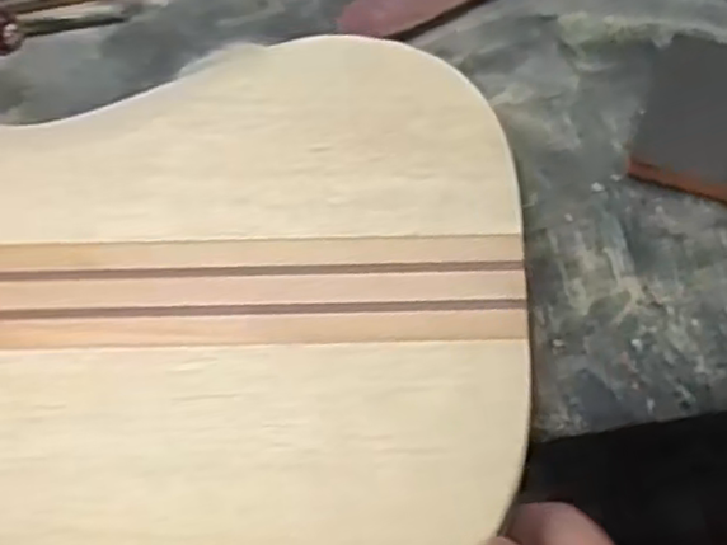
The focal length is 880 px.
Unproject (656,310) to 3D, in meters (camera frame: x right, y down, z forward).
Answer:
(0.146, 0.019, 0.426)

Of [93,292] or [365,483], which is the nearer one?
[365,483]

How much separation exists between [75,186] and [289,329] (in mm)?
144

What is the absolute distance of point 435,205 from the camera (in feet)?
1.421

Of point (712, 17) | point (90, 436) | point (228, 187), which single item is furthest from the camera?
point (712, 17)

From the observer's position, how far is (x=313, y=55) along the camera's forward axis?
0.487 m

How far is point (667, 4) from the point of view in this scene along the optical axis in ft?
1.725

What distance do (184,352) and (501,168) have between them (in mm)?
176

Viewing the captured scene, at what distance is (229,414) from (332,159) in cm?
14.1

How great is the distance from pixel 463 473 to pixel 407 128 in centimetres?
18.6

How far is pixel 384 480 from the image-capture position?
1.188 ft

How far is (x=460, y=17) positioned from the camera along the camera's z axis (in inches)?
21.30

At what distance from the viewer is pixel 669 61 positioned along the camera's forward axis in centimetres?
49.6

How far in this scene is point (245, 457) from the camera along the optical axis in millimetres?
380

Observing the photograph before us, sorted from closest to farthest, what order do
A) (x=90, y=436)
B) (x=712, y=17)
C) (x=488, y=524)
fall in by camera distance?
(x=488, y=524)
(x=90, y=436)
(x=712, y=17)

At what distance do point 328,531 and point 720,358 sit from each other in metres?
0.203

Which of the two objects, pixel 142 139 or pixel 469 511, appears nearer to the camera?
pixel 469 511

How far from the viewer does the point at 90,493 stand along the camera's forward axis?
0.382m

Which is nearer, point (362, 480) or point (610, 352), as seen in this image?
point (362, 480)

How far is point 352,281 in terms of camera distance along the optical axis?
0.417m

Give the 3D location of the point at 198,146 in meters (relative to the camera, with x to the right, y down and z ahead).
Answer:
(-0.084, -0.065, 0.466)

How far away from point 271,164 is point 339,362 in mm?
119

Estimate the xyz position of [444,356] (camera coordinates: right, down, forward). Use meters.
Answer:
(0.037, 0.037, 0.389)
